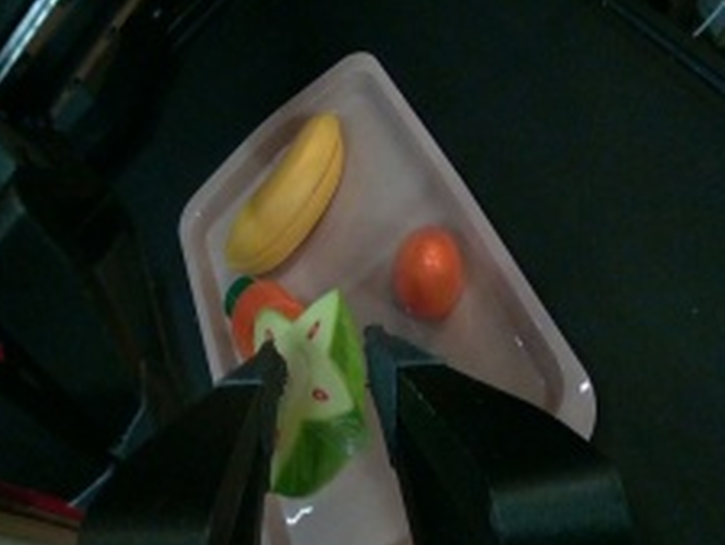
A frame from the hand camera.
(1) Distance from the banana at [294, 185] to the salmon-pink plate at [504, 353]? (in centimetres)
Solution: That's roughly 12.2 cm.
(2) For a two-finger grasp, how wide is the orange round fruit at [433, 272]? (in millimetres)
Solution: Best guess: 31 mm.
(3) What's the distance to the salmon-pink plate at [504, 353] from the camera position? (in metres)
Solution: Its depth is about 0.220 m.
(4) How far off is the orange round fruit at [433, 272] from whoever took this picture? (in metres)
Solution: About 0.219 m.
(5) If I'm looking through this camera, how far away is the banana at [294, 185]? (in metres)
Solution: Around 0.269 m.
